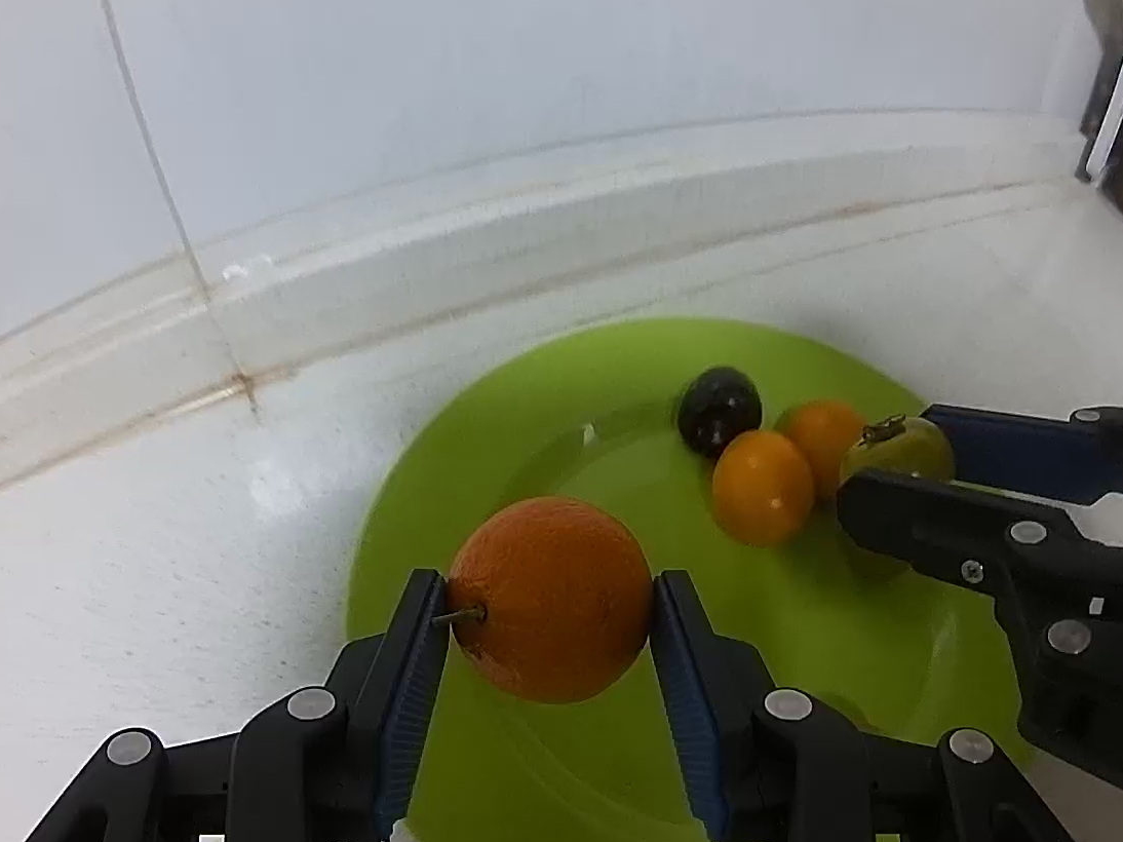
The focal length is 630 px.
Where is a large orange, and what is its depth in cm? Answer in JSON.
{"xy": [557, 574], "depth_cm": 10.5}
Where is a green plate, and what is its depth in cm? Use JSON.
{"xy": [557, 815], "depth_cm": 13.4}
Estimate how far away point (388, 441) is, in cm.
22.8
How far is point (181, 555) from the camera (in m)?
0.195
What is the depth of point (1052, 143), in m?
0.371
